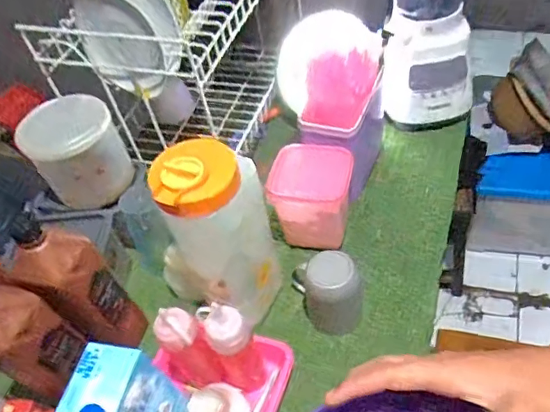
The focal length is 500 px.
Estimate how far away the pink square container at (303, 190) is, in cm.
76.0
